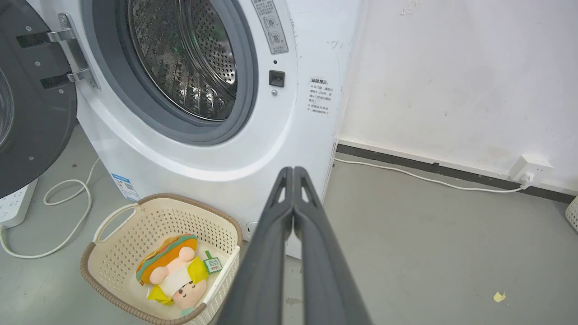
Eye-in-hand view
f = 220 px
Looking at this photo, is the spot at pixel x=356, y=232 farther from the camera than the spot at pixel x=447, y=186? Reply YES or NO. NO
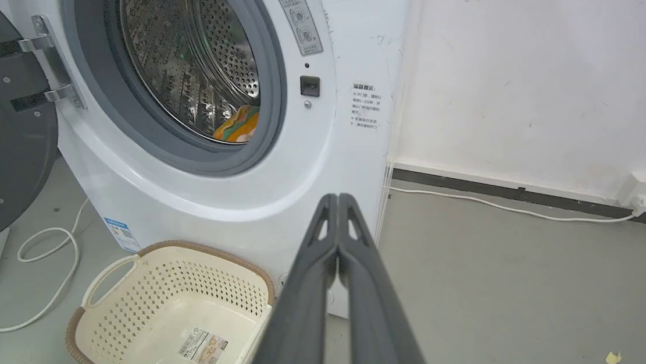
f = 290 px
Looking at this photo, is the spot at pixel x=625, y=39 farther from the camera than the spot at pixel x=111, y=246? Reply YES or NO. NO
